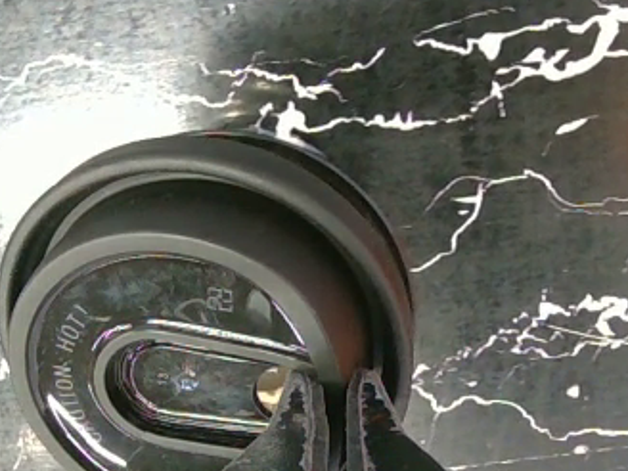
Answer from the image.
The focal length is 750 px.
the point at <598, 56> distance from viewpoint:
0.25 meters.
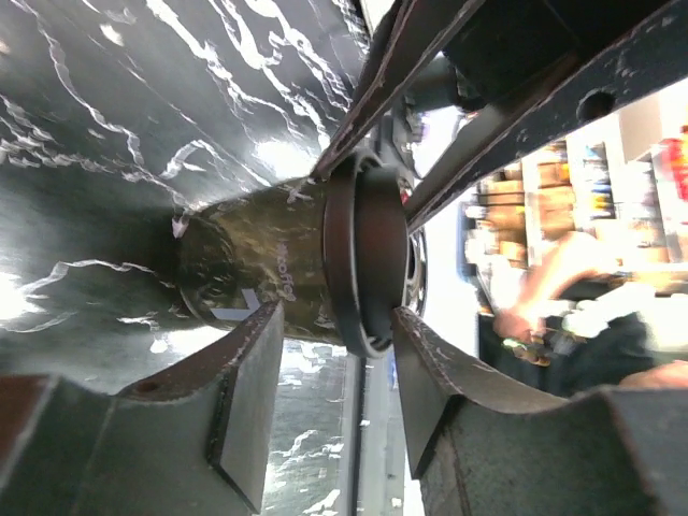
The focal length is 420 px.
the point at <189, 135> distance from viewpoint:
0.21 meters.
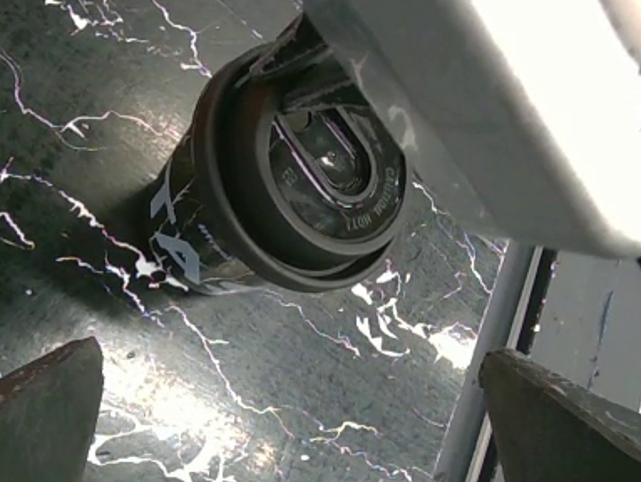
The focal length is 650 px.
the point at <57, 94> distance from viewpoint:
0.29 meters.
